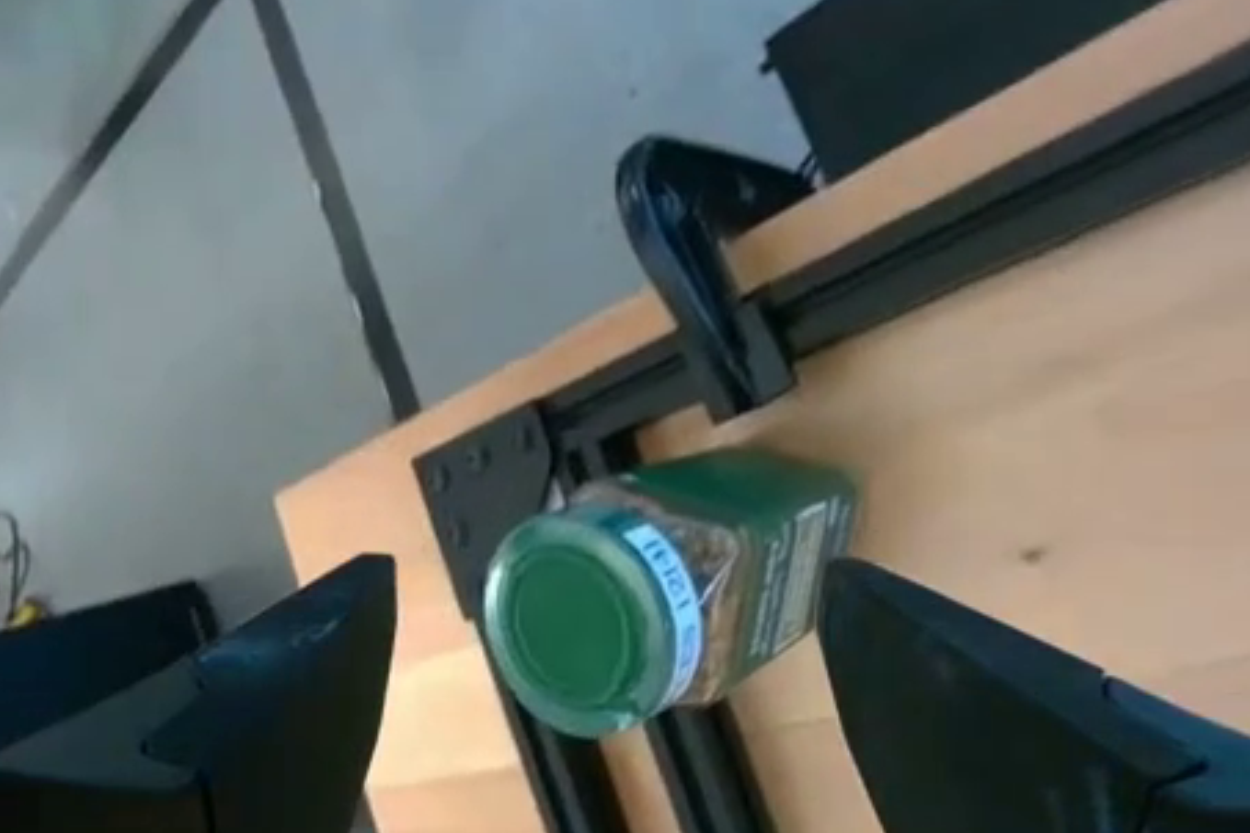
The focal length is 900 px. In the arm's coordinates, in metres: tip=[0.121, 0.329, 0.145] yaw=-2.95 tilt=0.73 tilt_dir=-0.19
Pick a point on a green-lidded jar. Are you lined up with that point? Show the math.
Green-lidded jar: at (655, 580)
Spot straight below the gripper: (942, 479)
Gap right in the picture ≈ -0.024 m
Gap up in the picture ≈ -0.011 m
Picture right, in the arm's axes = (cos(yaw), sin(yaw)) = (cos(-2.95), sin(-2.95)) = (-0.982, -0.190)
Picture up, in the arm's axes = (-sin(yaw), cos(yaw)) = (0.190, -0.982)
Move = gap right × picture right + gap up × picture up = -0.024 × (-0.982, -0.190) + (-0.011) × (0.190, -0.982) = (0.021, 0.015) m
New position = tip + move = (0.121, 0.329) + (0.021, 0.015) = (0.142, 0.344) m
Length of the move = √(0.021² + 0.015²) = 0.026 m
Lined up (within 0.02 m)? 0.026 ≥ 0.02, so no
